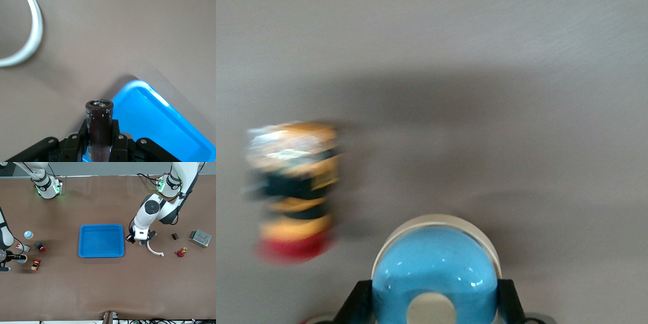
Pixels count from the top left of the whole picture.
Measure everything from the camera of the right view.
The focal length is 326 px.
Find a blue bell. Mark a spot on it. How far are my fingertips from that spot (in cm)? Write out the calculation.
Where the fingertips would meet: pixel (434, 294), depth ≈ 16.4 cm
Blue bell: pixel (434, 296), depth ≈ 12.7 cm
Ahead = object depth - fingertip depth = 12.7 - 16.4 = -3.7 cm
Right of the fingertips ≈ 0.2 cm
Down from the fingertips ≈ -1.2 cm
Total distance = √(ahead² + right² + down²) = √((-3.7)² + 0.2² + (-1.2)²) = 3.9 cm
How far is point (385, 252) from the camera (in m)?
0.155
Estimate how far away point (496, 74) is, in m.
0.176
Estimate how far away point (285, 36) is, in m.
0.181
